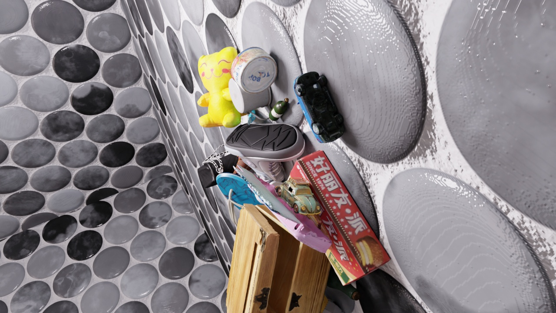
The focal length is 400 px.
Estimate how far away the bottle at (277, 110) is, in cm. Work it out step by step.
Opposite edges: (288, 98), (271, 119)
True size ≈ 5.7 cm
Size in the image = √((288 - 271)² + (119 - 98)²) = 27 px
Distance from the camera = focal length × true size / size in the image = 400 × 5.7 / 27 = 84.4 cm
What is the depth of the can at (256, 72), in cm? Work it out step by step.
Opposite edges: (230, 69), (277, 69)
True size ≈ 9.2 cm
Size in the image = 277 - 230 = 47 px
Distance from the camera = focal length × true size / size in the image = 400 × 9.2 / 47 = 78.3 cm
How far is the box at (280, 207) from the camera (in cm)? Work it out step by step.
Opposite edges: (235, 168), (327, 250)
True size ≈ 23.1 cm
Size in the image = √((327 - 235)² + (250 - 168)²) = 123 px
Distance from the camera = focal length × true size / size in the image = 400 × 23.1 / 123 = 75.1 cm
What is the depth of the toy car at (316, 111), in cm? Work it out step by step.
Opposite edges: (305, 73), (333, 141)
True size ≈ 12.0 cm
Size in the image = √((333 - 305)² + (141 - 73)²) = 74 px
Distance from the camera = focal length × true size / size in the image = 400 × 12.0 / 74 = 64.9 cm
